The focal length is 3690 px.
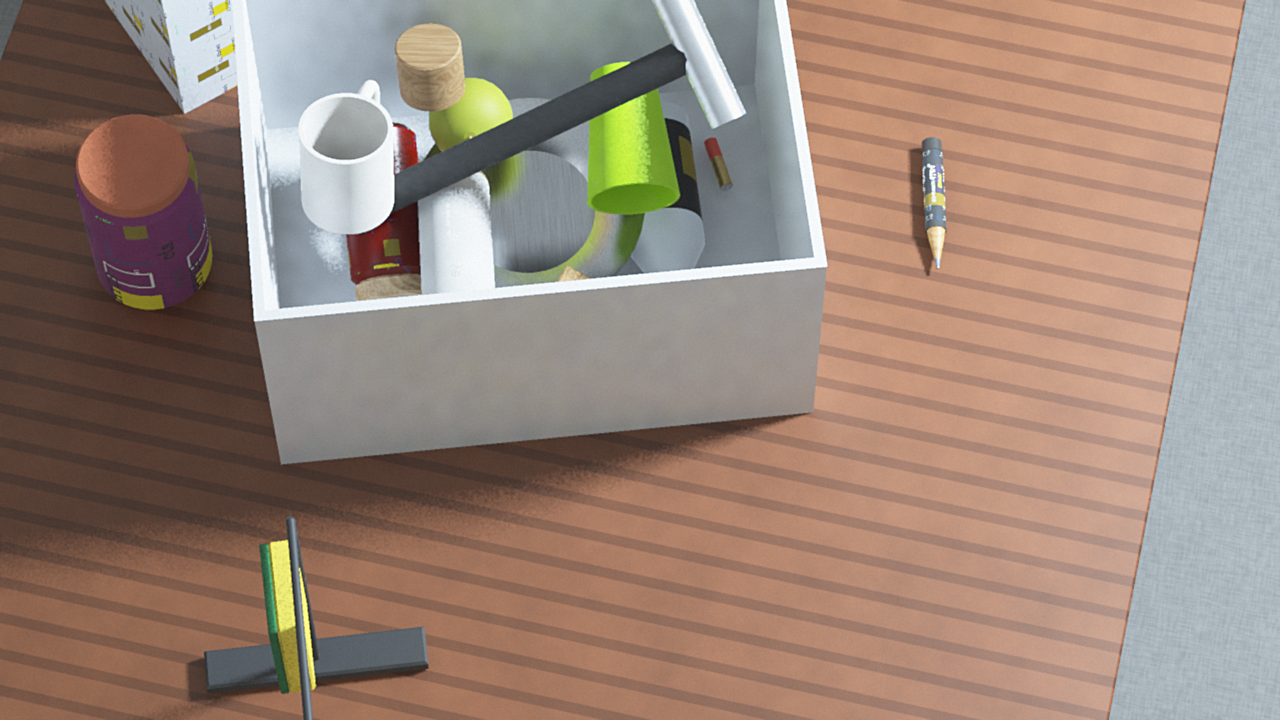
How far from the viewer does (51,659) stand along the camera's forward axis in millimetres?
2675

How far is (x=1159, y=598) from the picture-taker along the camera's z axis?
3.62 meters

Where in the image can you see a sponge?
[283, 616]

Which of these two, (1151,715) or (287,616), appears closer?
(287,616)

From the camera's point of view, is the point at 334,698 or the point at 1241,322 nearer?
the point at 334,698

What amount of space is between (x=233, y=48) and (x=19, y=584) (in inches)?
18.05

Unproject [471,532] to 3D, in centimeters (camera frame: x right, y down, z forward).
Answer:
(-12.4, 12.7, 272.4)

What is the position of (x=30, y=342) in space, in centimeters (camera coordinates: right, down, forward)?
(-46.2, -1.3, 280.0)

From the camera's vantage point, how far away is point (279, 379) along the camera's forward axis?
8.646 ft

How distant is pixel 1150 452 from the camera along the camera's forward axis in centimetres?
275.7

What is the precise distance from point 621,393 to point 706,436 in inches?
3.44

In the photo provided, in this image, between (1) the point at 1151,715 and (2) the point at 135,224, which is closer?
(2) the point at 135,224

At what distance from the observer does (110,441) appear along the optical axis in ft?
9.05

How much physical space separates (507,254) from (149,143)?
285 millimetres

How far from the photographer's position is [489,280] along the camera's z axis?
2.68 metres

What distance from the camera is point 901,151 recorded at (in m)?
2.88

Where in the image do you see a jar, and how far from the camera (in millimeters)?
[143,212], 2689 millimeters

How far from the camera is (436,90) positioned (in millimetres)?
2734

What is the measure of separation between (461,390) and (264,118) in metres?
0.33
